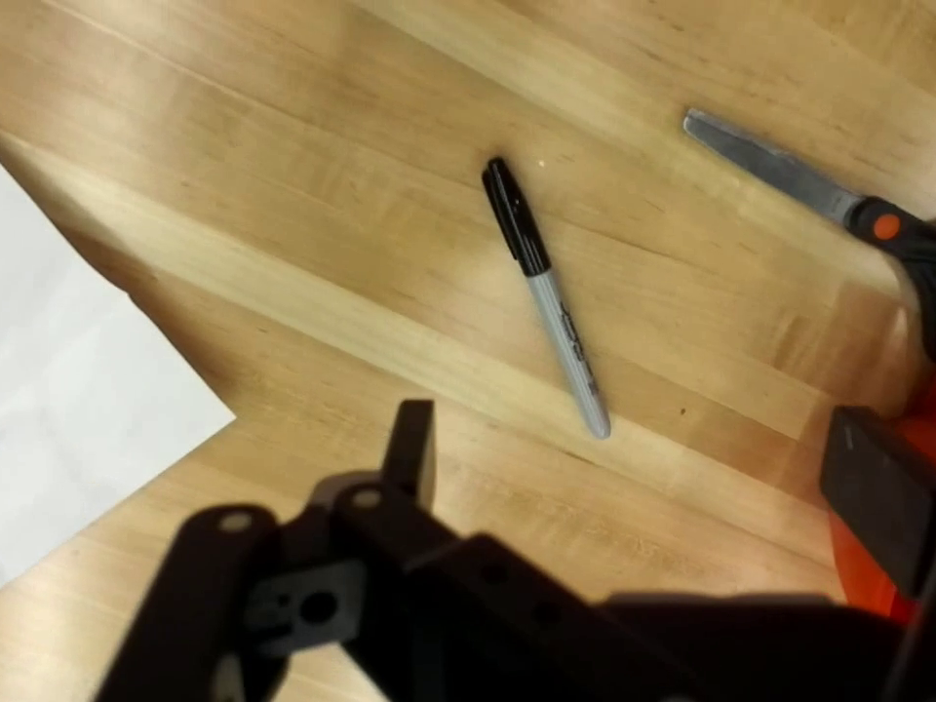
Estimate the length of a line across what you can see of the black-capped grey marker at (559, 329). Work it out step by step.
Physical span ≈ 13.8 cm
Endpoints: (491, 159), (604, 438)
Span in pixels = √((604 − 491)² + (438 − 159)²) = 301 px
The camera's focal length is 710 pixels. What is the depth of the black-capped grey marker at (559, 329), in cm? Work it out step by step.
Depth = focal length × physical span / span in pixels = 710 × 13.8 / 301 = 32.6 cm
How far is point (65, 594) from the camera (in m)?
0.360
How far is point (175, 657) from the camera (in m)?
0.081
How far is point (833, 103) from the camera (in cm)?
30.1
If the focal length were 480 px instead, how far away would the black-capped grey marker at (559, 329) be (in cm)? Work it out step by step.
Depth = focal length × physical span / span in pixels = 480 × 13.8 / 301 = 22.0 cm
